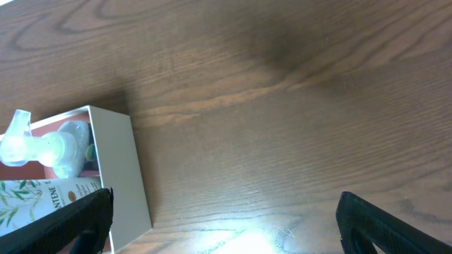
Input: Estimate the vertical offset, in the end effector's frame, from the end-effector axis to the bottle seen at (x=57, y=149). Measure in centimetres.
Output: Down by 6.1 centimetres.
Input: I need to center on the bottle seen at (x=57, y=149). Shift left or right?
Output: Left.
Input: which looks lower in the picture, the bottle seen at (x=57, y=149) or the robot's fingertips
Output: The robot's fingertips.
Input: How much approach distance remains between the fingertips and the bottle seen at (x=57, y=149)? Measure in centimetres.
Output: 15.2 centimetres.
